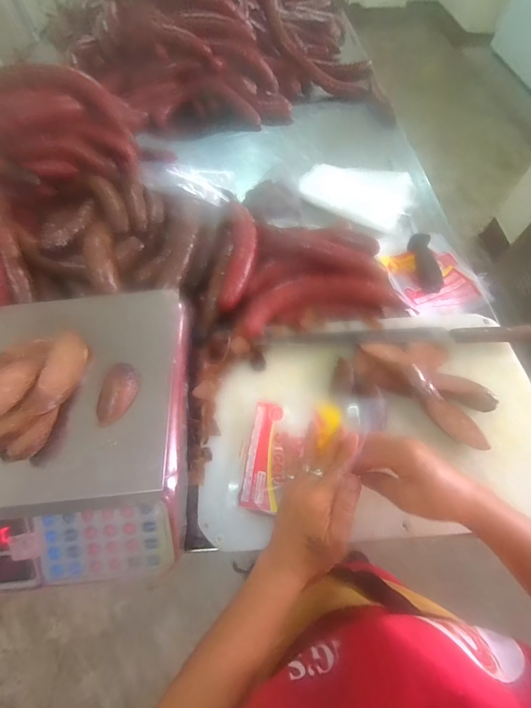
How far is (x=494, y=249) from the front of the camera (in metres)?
1.793

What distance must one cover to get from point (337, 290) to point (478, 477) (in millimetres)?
306

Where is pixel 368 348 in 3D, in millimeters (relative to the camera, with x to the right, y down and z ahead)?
(146, -8, 462)

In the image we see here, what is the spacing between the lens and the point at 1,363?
36.1 centimetres

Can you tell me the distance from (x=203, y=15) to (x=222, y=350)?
922mm

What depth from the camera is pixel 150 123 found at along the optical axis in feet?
2.896

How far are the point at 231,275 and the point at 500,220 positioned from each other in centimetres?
206.4

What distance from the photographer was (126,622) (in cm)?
98.5

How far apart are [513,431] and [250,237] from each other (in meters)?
0.452

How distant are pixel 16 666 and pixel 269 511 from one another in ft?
3.846

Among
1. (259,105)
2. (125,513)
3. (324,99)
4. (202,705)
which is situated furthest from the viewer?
(324,99)

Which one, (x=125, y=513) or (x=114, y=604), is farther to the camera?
(x=114, y=604)

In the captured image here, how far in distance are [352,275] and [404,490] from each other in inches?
12.28

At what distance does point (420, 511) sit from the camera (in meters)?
0.286

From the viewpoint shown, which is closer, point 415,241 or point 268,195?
point 415,241

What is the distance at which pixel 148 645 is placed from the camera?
3.140 ft

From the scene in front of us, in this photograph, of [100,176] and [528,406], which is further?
[100,176]

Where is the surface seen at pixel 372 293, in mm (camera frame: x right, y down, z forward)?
(164, -92, 497)

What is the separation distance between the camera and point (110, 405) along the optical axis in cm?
33.8

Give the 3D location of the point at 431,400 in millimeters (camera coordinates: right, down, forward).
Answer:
(216, 60, 422)

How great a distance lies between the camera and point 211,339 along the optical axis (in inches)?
17.77

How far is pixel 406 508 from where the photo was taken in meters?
0.290

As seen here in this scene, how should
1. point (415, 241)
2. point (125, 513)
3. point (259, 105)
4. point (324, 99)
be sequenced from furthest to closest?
point (324, 99), point (259, 105), point (415, 241), point (125, 513)
